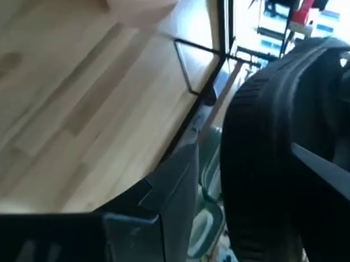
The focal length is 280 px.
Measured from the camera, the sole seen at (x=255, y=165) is 3.5 inches away.
